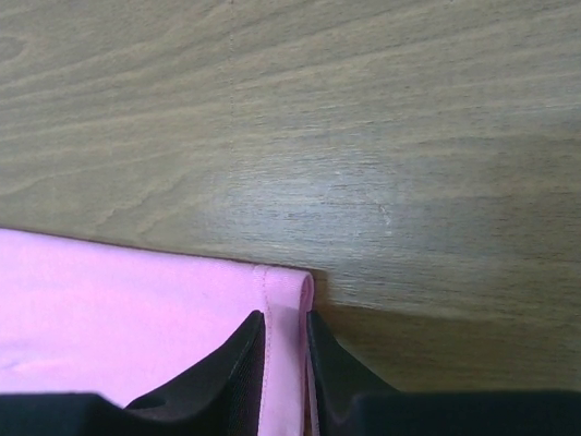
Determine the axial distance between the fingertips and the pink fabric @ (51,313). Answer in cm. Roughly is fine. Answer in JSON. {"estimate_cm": 5}
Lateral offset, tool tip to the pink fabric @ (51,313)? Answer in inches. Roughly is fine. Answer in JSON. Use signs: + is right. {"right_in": -5}
